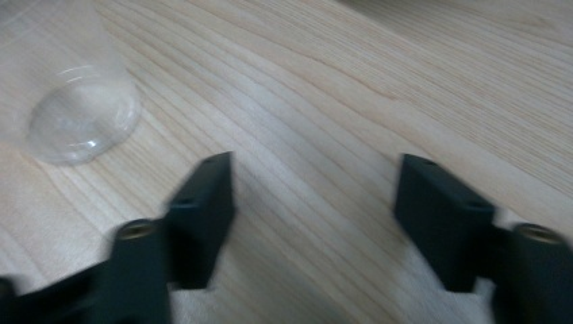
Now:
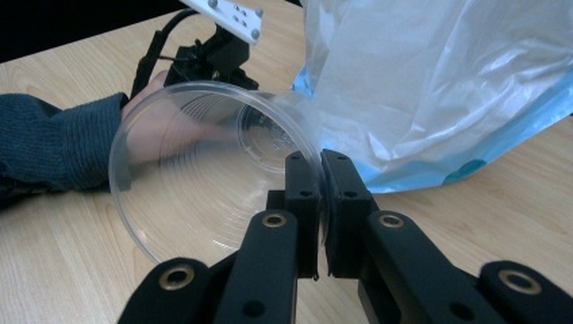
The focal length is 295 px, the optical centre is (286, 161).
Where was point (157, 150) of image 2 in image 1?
out of view
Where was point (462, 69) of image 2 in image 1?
out of view
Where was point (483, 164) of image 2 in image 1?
out of view
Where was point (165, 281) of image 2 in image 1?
on the gripper
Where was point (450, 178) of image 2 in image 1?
out of view
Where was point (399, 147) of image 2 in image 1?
out of view
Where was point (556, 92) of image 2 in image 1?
out of view
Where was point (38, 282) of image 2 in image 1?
out of view
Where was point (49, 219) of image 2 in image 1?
out of view
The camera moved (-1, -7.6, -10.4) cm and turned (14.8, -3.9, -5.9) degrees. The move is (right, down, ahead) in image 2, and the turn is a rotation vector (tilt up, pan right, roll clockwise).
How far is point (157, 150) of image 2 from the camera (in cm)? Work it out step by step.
In image 1: out of view, so can't triangulate
Depth ≈ 14.3 cm
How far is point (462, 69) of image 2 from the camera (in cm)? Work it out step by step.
In image 1: out of view, so can't triangulate
Depth ≈ 16.3 cm
